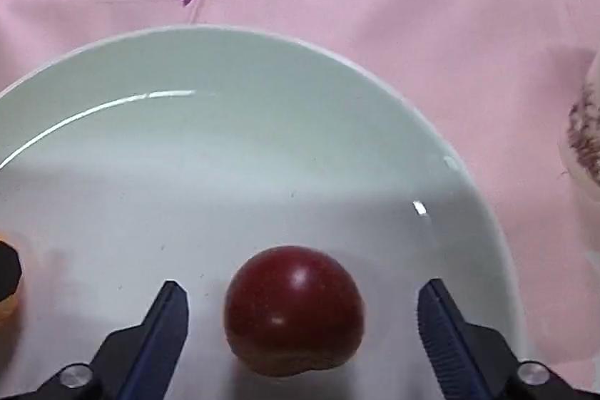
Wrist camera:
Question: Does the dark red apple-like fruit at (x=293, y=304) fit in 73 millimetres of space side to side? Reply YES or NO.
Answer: YES

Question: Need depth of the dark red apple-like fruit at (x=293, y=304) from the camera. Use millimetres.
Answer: About 114 millimetres

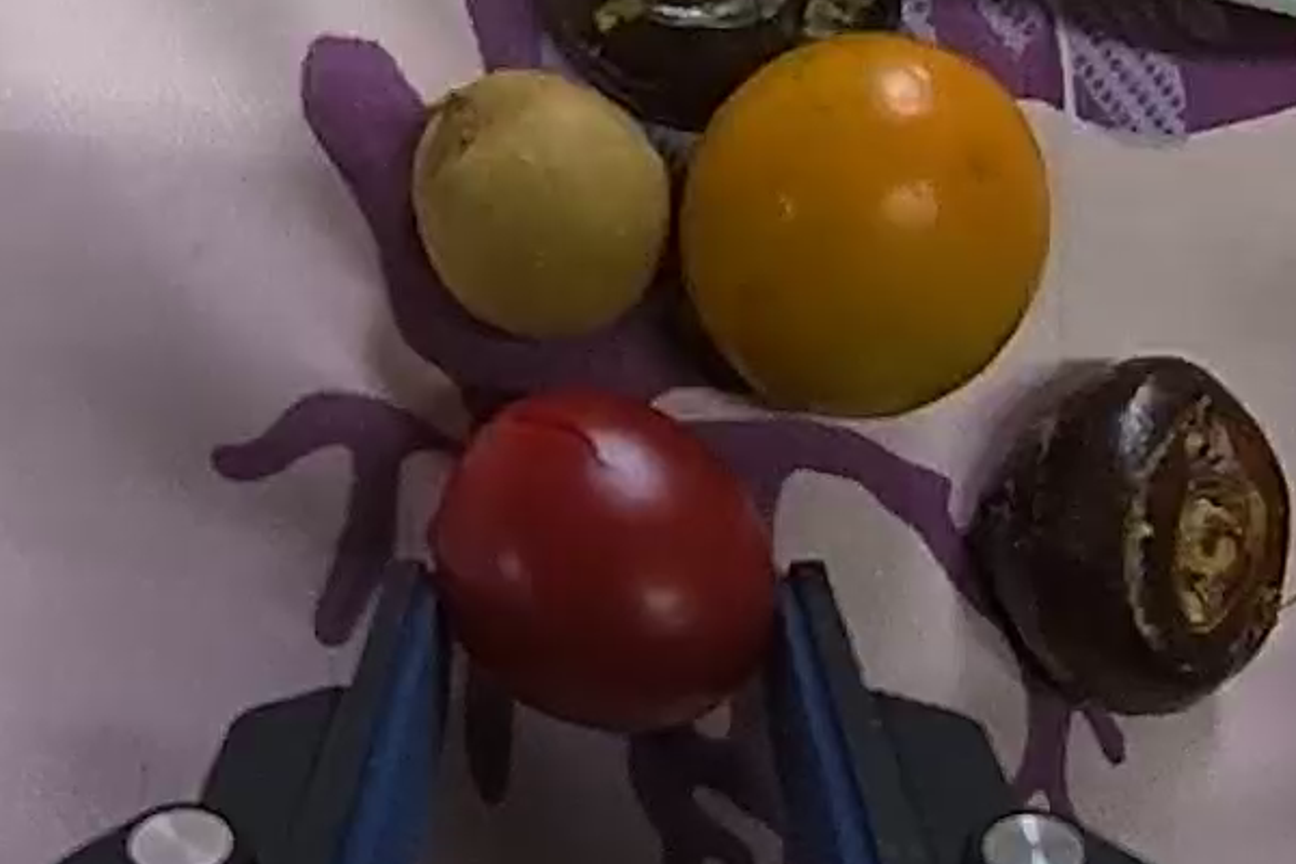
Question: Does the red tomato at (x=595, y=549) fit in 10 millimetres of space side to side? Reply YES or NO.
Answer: NO

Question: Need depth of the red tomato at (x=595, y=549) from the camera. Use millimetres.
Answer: About 113 millimetres

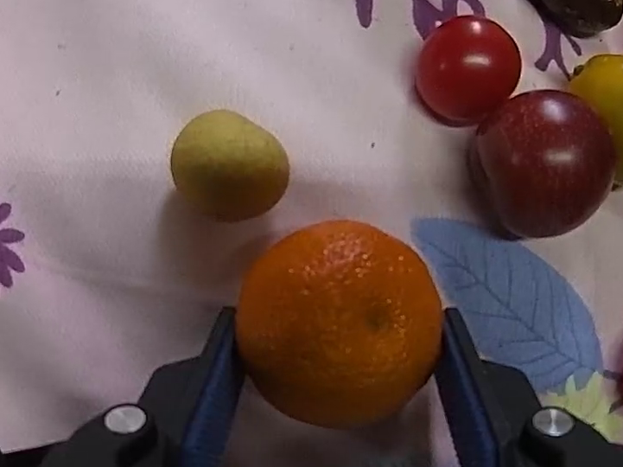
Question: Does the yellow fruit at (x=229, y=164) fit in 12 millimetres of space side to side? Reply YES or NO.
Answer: NO

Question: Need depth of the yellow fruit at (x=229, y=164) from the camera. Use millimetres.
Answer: About 118 millimetres

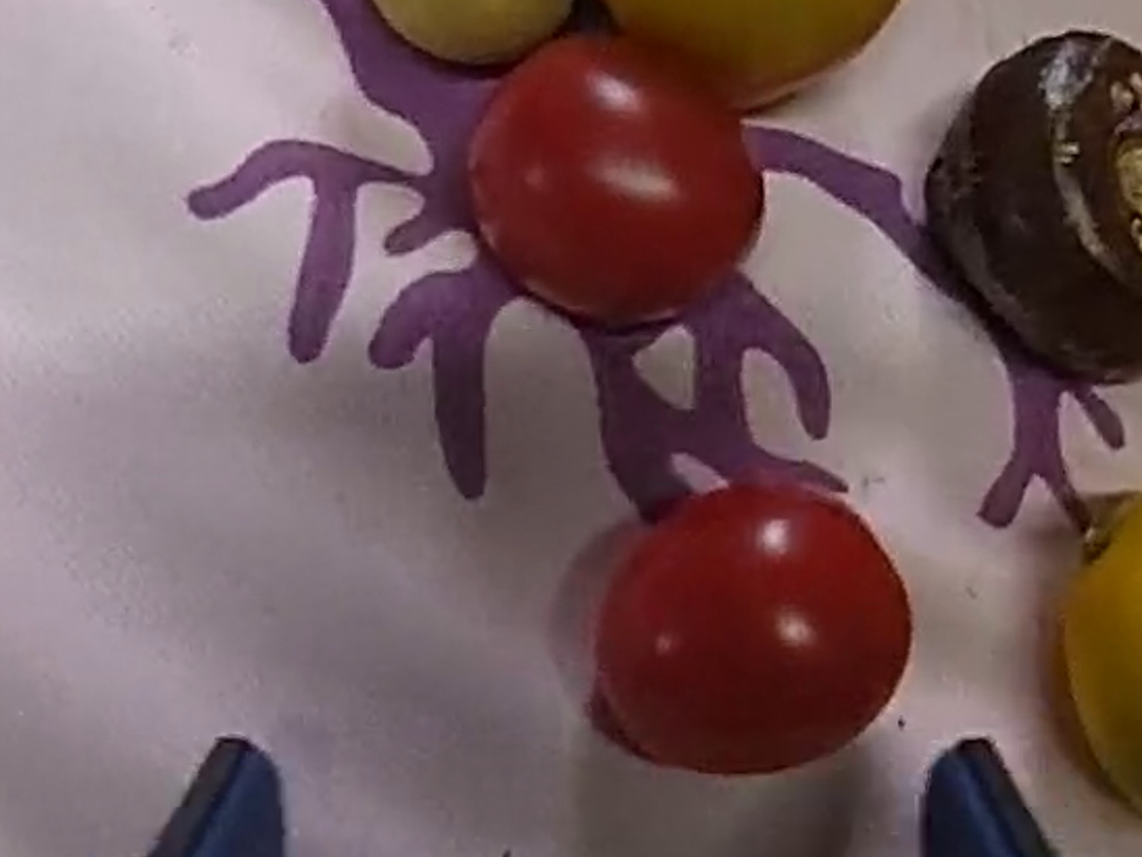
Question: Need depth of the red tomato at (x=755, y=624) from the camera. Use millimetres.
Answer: About 120 millimetres

